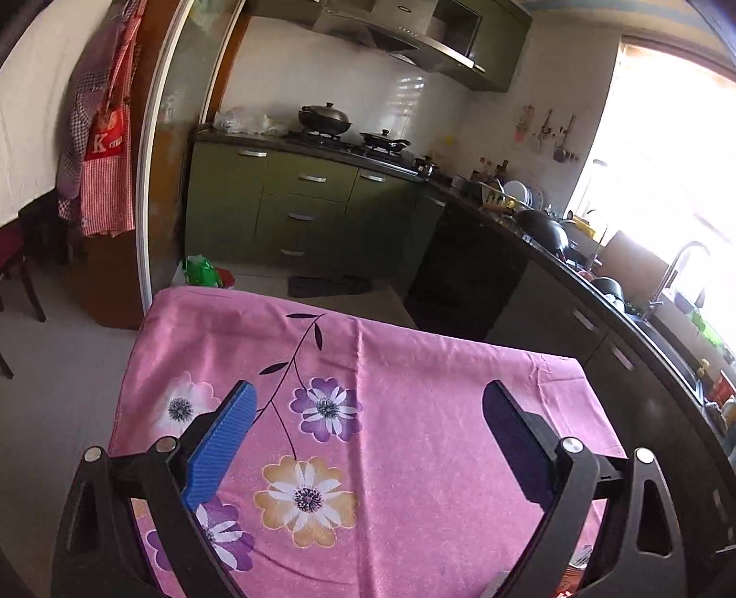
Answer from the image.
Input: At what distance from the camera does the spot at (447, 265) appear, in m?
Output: 1.38 m.
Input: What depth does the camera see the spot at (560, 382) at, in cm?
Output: 37 cm.
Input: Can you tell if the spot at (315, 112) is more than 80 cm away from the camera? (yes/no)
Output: Yes.
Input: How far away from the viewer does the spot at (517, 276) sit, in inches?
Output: 39 in.
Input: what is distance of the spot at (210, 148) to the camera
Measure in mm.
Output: 1133 mm.
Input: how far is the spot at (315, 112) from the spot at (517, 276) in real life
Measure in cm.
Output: 131 cm.
